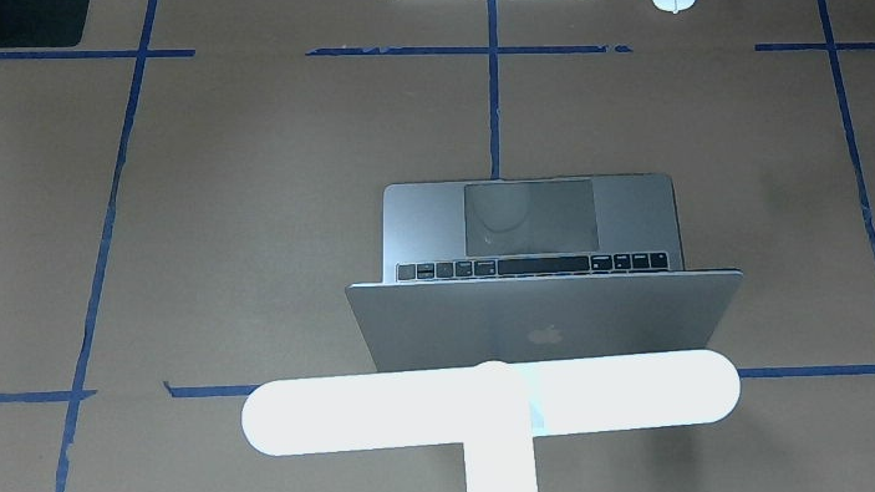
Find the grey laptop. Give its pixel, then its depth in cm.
(510, 269), 87.7 cm
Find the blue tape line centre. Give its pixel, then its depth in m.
(494, 104), 0.965 m
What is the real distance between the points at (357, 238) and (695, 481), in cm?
41.8
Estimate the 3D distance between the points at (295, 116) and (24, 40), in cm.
32.7
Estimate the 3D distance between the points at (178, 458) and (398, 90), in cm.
45.3
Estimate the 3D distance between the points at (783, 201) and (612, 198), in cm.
18.8
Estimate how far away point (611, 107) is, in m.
0.972
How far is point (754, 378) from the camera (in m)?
0.841
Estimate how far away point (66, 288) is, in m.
0.855
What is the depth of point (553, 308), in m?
0.685
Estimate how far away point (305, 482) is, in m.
0.789
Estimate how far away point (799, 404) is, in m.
0.840
